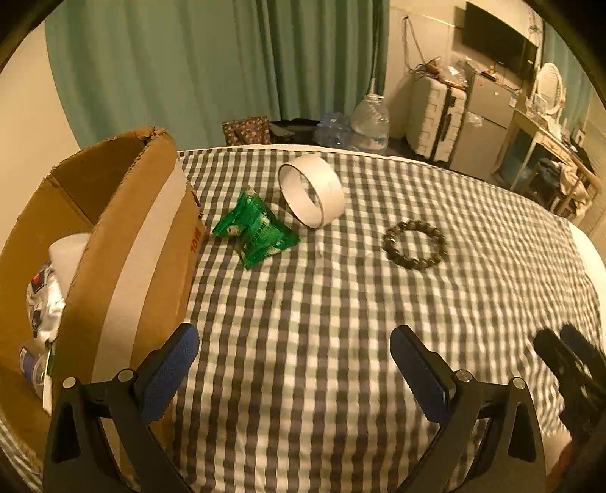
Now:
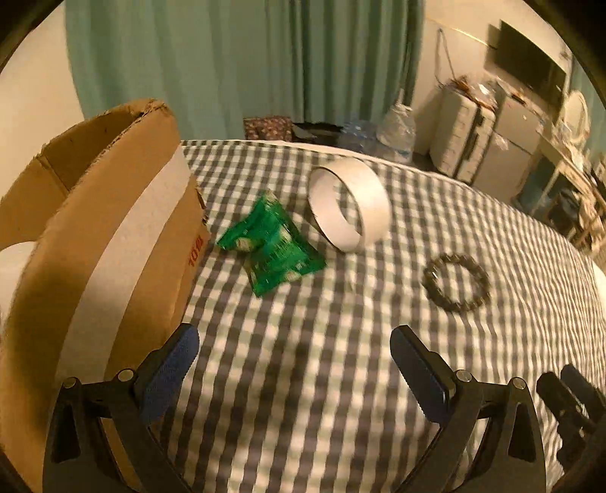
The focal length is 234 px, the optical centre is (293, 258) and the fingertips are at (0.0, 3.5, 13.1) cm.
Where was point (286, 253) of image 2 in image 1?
[266, 233]
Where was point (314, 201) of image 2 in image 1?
[286, 192]
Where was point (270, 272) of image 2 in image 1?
[255, 249]
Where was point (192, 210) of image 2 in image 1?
[190, 210]
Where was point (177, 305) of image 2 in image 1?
[185, 286]
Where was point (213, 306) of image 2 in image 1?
[213, 281]
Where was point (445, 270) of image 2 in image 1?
[403, 236]
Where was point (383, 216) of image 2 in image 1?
[338, 198]
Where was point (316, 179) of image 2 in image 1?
[284, 175]
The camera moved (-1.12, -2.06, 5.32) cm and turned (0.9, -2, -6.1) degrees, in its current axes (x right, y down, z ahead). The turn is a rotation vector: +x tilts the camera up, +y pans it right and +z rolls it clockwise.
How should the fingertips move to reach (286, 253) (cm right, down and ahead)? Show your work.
Match in image 1: (266, 233)
Lens distortion: small
Corrected for the turn = (266, 233) rotated by (-0.9, 2, 6.1) degrees = (277, 234)
Shift in y = 234 - 253 = -19 px
Pixels from centre = 234 - 258 = -24 px
Depth = (focal length × move down - pixels from centre × move ahead) / shift = (234 × (-2.06) - (-24) × 5.32) / (-19) = (-482.04 - (-127.68)) / (-19) = -354.36 / (-19) = 18.7 cm
Right of the camera = (x - centre x) × depth / focal length = (286 - 293) × 18.7 / 234 = -0.6 cm
Down from the camera = (y - centre y) × depth / focal length = (253 - 258) × 18.7 / 234 = -0.4 cm
From the fingertips = (right, down, depth) - fingertips = (-0.6, -0.4, 18.7) - (0.0, 3.5, 13.1) = (-0.6, -3.9, 5.6) cm
Between the fingers? no
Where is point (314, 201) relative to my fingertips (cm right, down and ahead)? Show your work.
Match in image 1: (286, 192)
Lens distortion: too large to triangulate
Depth by eye ≈ 21.6 cm
Right of the camera ≈ 2.0 cm
Down from the camera ≈ -5.4 cm
From the fingertips = (right, down, depth) - fingertips = (2.0, -5.4, 21.6) - (0.0, 3.5, 13.1) = (2.0, -8.9, 8.5) cm
Between the fingers? no
